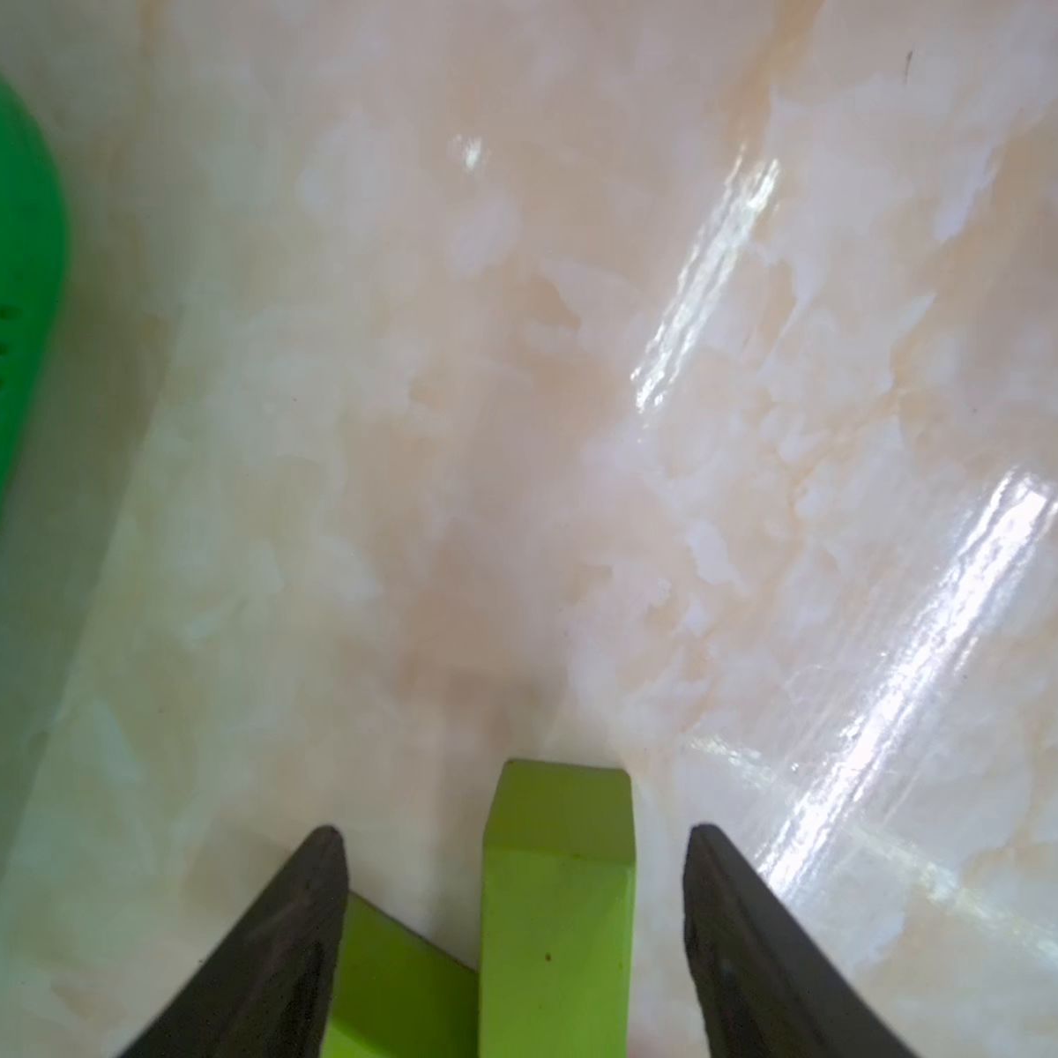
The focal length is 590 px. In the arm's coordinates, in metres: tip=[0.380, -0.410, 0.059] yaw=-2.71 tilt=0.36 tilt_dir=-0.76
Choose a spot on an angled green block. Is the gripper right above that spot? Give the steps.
Angled green block: pixel (556, 906)
Going straight down, the gripper lands at: (545, 724)
Error right in the image ≈ 0.005 m
Error up in the image ≈ -0.021 m
Image right, in the arm's axes = (cos(yaw), sin(yaw)) = (cos(-2.71), sin(-2.71)) = (-0.908, -0.418)
Image up, in the arm's axes = (-sin(yaw), cos(yaw)) = (0.418, -0.908)
Move = error right × image right + error up × image up = 0.005 × (-0.908, -0.418) + (-0.021) × (0.418, -0.908) = (-0.013, 0.017) m
New position = tip + move = (0.380, -0.410) + (-0.013, 0.017) = (0.367, -0.393) m
Distance to move = √((-0.013)² + 0.017²) = 0.021 m
Lined up (within 0.02 m)? 0.021 ≥ 0.02, so no
